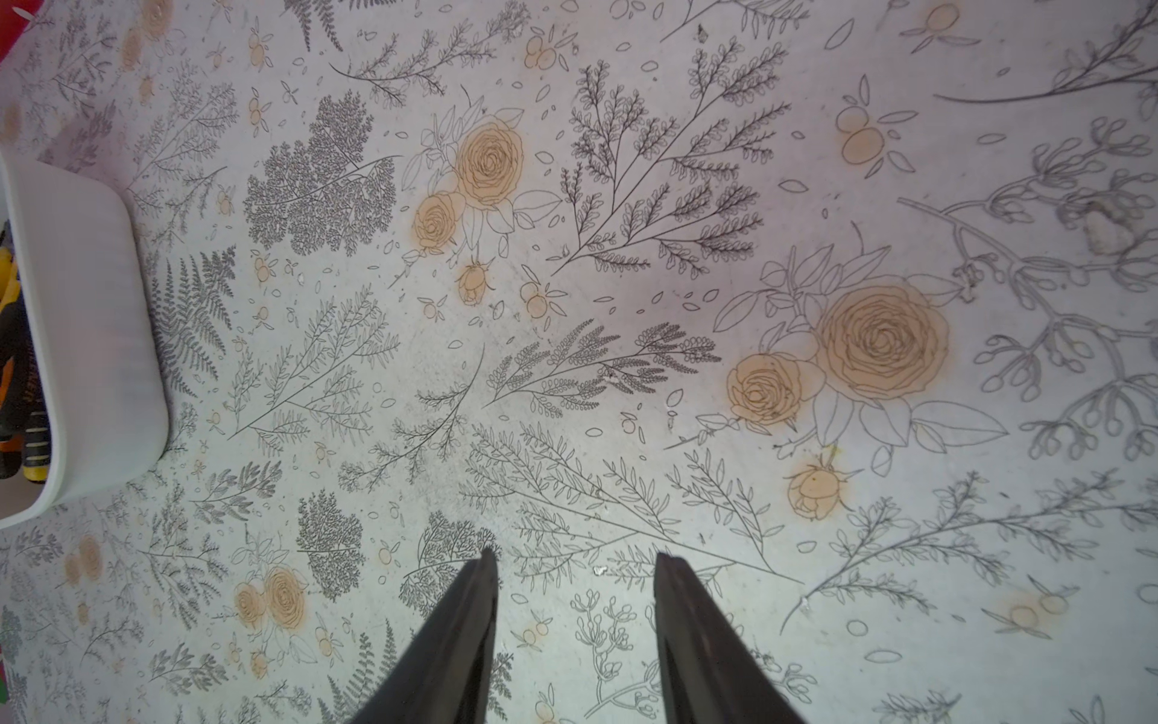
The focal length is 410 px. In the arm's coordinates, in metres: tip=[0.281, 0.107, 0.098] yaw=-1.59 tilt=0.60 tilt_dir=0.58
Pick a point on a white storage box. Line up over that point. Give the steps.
White storage box: pixel (98, 292)
Going straight down, the gripper lands at: (644, 484)
Gap right in the image ≈ -0.382 m
Gap up in the image ≈ 0.092 m
Image right, in the arm's axes = (cos(yaw), sin(yaw)) = (cos(-1.59), sin(-1.59)) = (-0.019, -1.000)
Image up, in the arm's axes = (-sin(yaw), cos(yaw)) = (1.000, -0.019)
Move = gap right * image right + gap up * image up = -0.382 * (-0.019, -1.000) + 0.092 * (1.000, -0.019) = (0.099, 0.380) m
Goal = tip + move = (0.281, 0.107) + (0.099, 0.380) = (0.380, 0.487) m
Length of the move = sqrt(0.099^2 + 0.380^2) = 0.393 m
Lined up before moving (within 0.02 m)? 0.393 >= 0.02, so no
